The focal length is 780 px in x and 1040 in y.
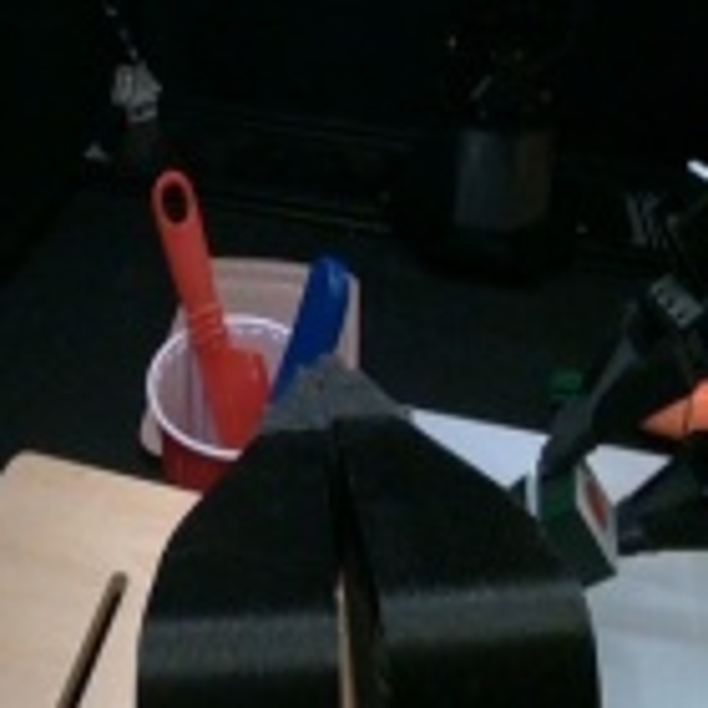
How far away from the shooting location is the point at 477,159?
662 mm

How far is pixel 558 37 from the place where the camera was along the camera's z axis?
2.181ft

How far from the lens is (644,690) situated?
1.352ft

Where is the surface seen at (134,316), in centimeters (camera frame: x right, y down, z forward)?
(-17.2, -2.2, 59.7)

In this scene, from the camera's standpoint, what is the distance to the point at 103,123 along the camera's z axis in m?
0.805

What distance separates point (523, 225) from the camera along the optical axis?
2.240 ft

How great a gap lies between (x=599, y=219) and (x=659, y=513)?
1.389 feet

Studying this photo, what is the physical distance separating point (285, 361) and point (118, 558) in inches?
4.11

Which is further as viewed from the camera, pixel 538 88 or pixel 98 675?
pixel 538 88

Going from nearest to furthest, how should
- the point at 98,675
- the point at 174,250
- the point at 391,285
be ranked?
the point at 98,675 < the point at 174,250 < the point at 391,285

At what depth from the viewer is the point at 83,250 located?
65.6 cm

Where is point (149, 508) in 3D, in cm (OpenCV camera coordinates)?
(-8.7, 4.9, 32.8)

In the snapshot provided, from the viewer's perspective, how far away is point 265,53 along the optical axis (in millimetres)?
877

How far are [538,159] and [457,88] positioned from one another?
0.082 metres

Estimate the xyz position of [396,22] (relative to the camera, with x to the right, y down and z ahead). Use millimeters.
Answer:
(47, -275, 854)

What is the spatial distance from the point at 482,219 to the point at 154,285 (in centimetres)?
28.1

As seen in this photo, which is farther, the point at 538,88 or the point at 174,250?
the point at 538,88

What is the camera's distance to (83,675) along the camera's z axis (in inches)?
11.01

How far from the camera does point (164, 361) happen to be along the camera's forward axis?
0.400 metres

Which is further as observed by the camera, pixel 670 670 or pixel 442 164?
pixel 442 164

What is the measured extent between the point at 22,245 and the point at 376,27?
428 mm

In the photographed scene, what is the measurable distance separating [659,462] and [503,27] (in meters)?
0.295

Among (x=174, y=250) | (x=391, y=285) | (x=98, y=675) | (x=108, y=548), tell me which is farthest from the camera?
(x=391, y=285)
